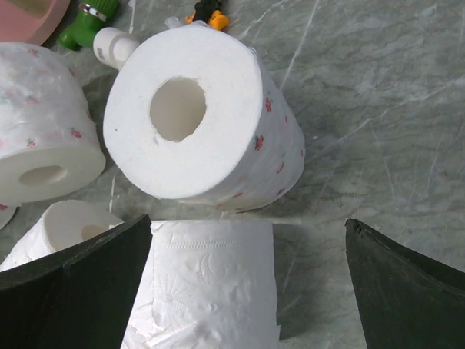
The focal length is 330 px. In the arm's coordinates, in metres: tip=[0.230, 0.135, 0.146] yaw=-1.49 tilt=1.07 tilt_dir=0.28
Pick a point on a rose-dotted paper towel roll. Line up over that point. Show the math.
Rose-dotted paper towel roll: pixel (31, 154)
Where the gripper would land: (311, 231)
Gap right in the picture ≈ -0.211 m
Gap up in the picture ≈ 0.063 m
Picture right, in the arm's axes = (cos(yaw), sin(yaw)) = (cos(-1.49), sin(-1.49)) = (0.081, -0.997)
Picture up, in the arm's axes = (-sin(yaw), cos(yaw)) = (0.997, 0.081)
Move = gap right × picture right + gap up × picture up = -0.211 × (0.081, -0.997) + 0.063 × (0.997, 0.081) = (0.046, 0.215) m
Target = tip + move = (0.230, 0.135) + (0.046, 0.215) = (0.276, 0.350) m
Distance to move = √(0.046² + 0.215²) = 0.220 m
Lined up to begin with (within 0.02 m)? 0.220 ≥ 0.02, so no
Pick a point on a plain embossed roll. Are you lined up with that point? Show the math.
Plain embossed roll: pixel (203, 320)
Where the gripper would land: (311, 231)
Gap right in the picture ≈ -0.041 m
Gap up in the picture ≈ -0.052 m
Picture right, in the arm's axes = (cos(yaw), sin(yaw)) = (cos(-1.49), sin(-1.49)) = (0.081, -0.997)
Picture up, in the arm's axes = (-sin(yaw), cos(yaw)) = (0.997, 0.081)
Move = gap right × picture right + gap up × picture up = -0.041 × (0.081, -0.997) + (-0.052) × (0.997, 0.081) = (-0.055, 0.037) m
Target = tip + move = (0.230, 0.135) + (-0.055, 0.037) = (0.175, 0.172) m
Distance to move = √((-0.055)² + 0.037²) = 0.066 m
Lined up (within 0.02 m)? 0.066 ≥ 0.02, so no
